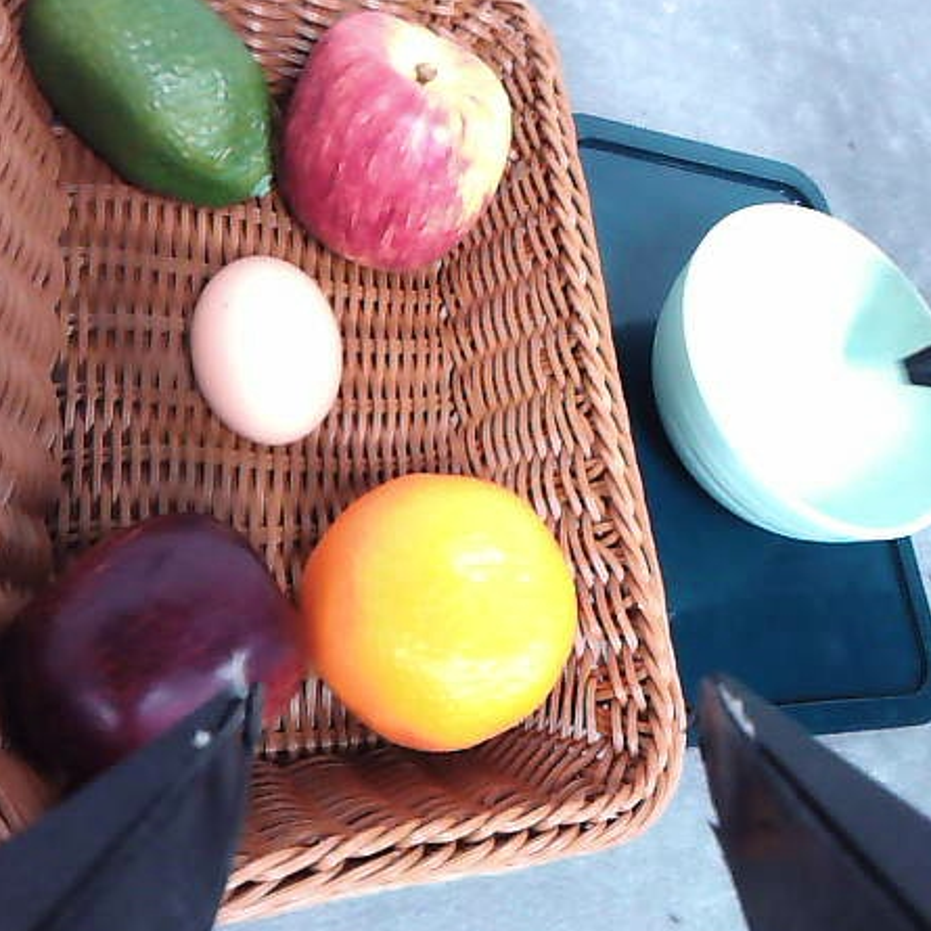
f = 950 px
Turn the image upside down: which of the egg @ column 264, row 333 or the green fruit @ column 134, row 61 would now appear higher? the egg
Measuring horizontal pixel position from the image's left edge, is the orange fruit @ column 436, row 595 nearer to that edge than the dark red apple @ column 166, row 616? no
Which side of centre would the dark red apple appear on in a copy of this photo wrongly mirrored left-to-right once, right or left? right
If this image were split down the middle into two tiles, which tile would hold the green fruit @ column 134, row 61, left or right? left
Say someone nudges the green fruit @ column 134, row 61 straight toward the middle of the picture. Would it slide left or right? right
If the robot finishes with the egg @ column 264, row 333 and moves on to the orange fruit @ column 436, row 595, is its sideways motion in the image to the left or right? right
